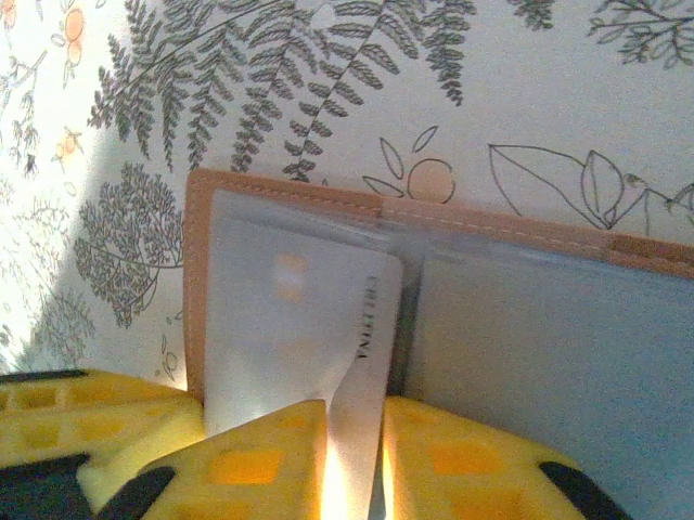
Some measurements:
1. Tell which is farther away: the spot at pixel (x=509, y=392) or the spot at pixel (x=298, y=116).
the spot at pixel (x=298, y=116)
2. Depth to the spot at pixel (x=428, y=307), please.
8.5cm
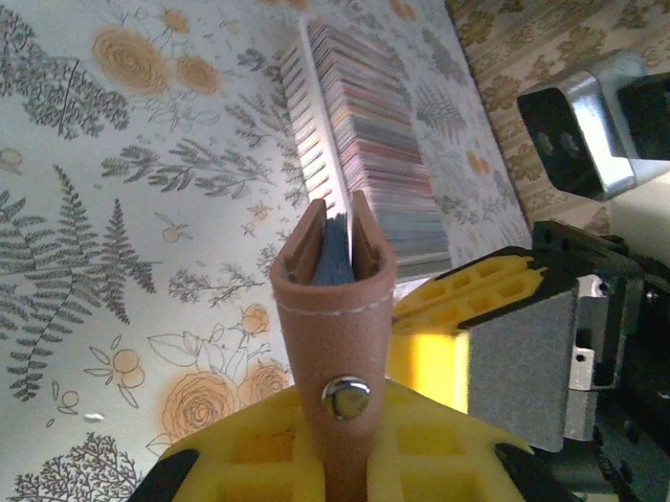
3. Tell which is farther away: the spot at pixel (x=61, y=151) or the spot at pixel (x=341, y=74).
the spot at pixel (x=341, y=74)
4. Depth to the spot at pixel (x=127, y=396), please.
17.4cm
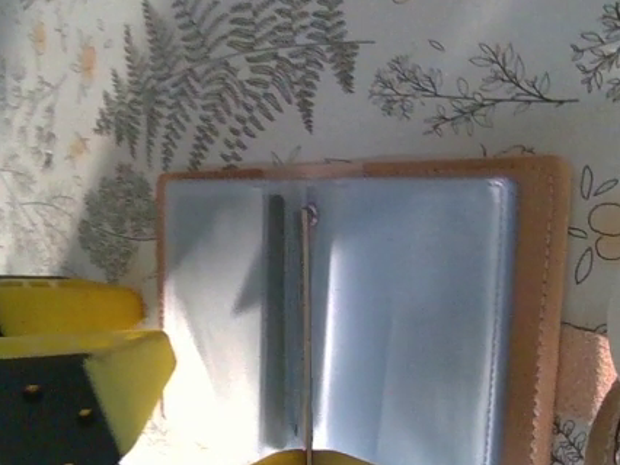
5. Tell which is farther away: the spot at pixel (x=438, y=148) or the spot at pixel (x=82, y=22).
the spot at pixel (x=82, y=22)
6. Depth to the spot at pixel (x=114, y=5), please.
26.8cm
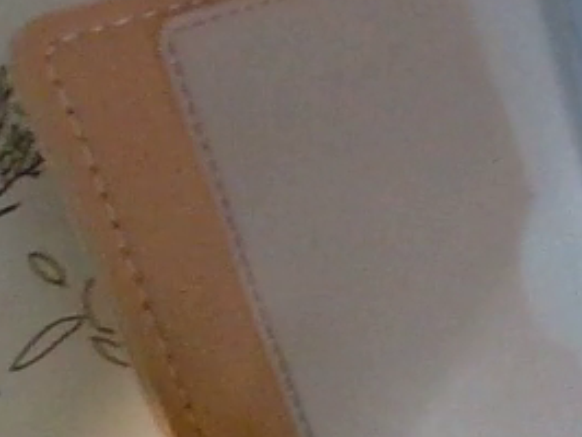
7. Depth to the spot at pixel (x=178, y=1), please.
9.8cm
